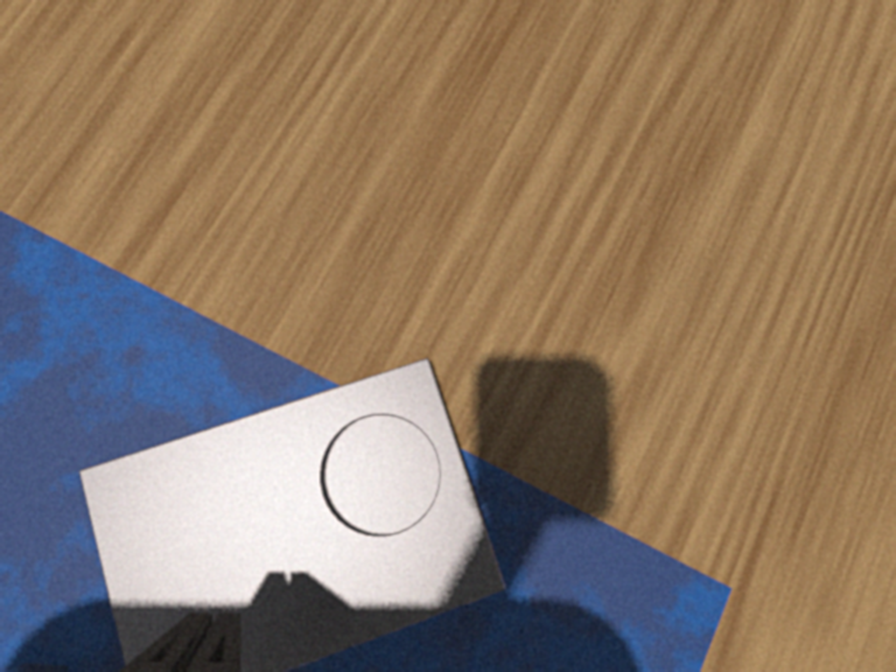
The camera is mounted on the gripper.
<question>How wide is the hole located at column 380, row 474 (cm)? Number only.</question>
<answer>3.2</answer>
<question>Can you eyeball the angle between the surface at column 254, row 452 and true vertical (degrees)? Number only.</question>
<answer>90</answer>
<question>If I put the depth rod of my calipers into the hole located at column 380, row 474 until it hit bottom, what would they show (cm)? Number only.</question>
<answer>0.7</answer>
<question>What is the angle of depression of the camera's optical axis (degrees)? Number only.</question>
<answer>78</answer>
